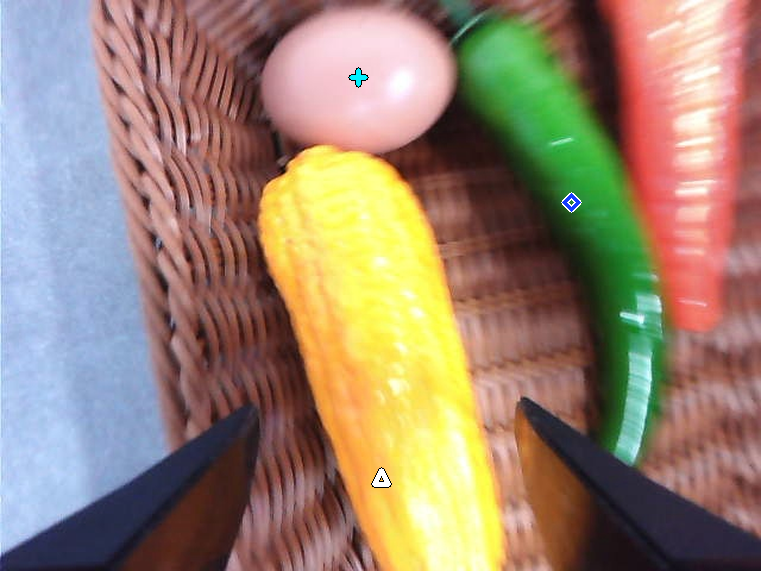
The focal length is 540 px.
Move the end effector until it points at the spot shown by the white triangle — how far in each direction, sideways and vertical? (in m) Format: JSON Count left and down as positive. {"left_m": 0.003, "down_m": 0.025}
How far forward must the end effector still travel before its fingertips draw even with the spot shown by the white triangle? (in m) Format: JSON {"answer_m": 0.009}
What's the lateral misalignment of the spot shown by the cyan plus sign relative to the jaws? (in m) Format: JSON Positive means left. {"left_m": 0.010}
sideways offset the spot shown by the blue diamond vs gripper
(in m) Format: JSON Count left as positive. {"left_m": -0.055}
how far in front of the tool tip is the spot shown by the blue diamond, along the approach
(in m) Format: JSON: {"answer_m": 0.061}
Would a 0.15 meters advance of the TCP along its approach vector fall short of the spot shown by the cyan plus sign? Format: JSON {"answer": false}
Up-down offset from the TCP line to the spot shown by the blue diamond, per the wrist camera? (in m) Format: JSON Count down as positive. {"down_m": -0.036}
